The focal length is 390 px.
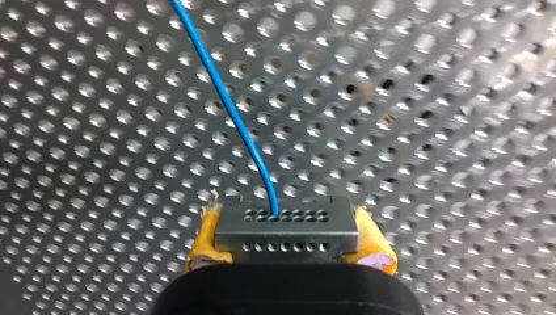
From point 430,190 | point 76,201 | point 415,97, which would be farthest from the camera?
point 76,201

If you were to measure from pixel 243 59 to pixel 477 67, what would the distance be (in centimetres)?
12.4

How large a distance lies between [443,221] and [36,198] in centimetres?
28.8

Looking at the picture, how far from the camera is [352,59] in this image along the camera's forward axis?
0.696ft

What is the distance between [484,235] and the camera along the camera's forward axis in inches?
9.62

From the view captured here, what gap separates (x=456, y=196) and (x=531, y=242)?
5.5 cm

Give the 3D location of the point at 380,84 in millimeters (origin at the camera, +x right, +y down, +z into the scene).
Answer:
(56, -46, 218)

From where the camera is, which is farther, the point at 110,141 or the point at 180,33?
the point at 110,141

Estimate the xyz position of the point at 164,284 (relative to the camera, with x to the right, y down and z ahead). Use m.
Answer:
(-0.090, 0.091, 0.311)

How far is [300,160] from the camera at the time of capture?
24.3 cm

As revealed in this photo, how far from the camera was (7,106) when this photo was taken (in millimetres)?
264

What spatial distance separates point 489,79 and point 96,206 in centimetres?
26.6

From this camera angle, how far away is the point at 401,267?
26.5 cm

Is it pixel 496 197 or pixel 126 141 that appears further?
pixel 126 141

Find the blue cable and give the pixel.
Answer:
(223,99)

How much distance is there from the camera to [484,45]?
0.20 meters

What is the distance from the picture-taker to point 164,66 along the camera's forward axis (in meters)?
0.23

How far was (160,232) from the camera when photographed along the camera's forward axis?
289mm
